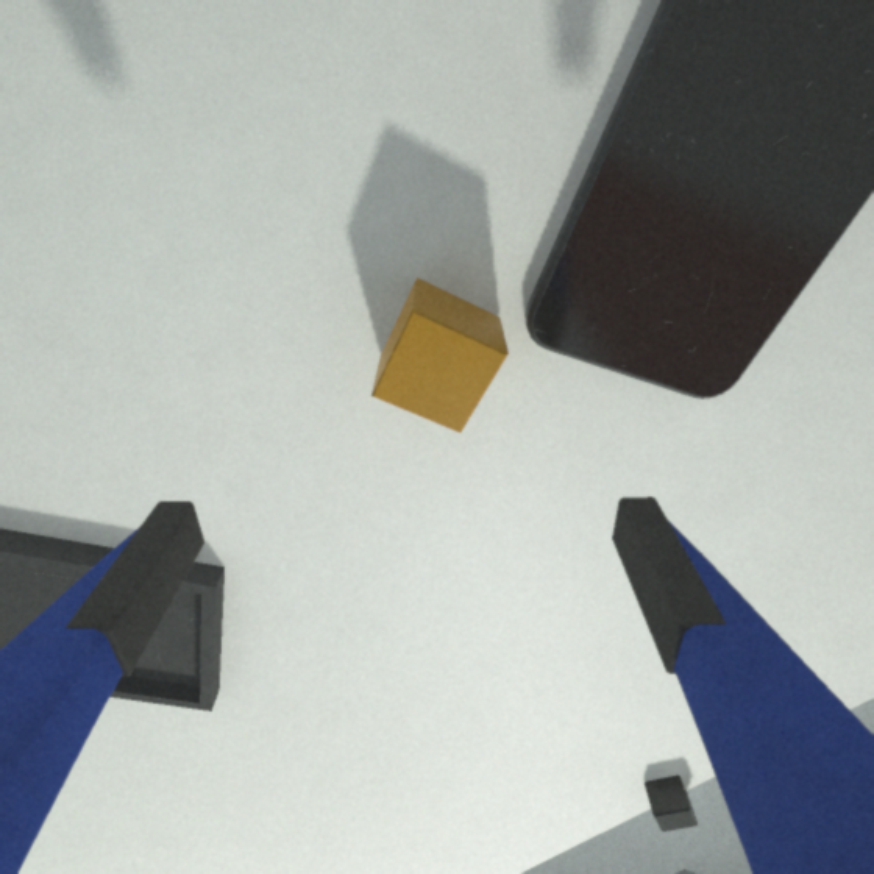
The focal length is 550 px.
In the picture from the camera on the wrist, what's the up/down difference between the phone at (714,191) and the gripper's direction line, in inches? Use signs: + is up. 2.8
How far apart are the fingertips and the block at (670,802), in inches? 12.6
To reach the tray at (167,648), how far do I go left or right, up or down, forward or back, in inches? Count left and up and forward as positive. [5.1, -5.6, 2.9]
Tell me which way, left or right, the TCP should go for point (245,707). left
In the wrist view, how should the gripper be shifted to sit in line with the block at (440,356), in inches? Count left and up as positive. [-0.3, 1.2]
How distant is point (205,795) from the gripper fingertips, in inches? 13.7
How far forward, along the gripper's axis, is the phone at (714,191) from the tips of the jaws, in inches? 2.3
State the lateral offset of the phone at (714,191) with respect to the gripper tips. Use inches. Count left as positive. -3.3
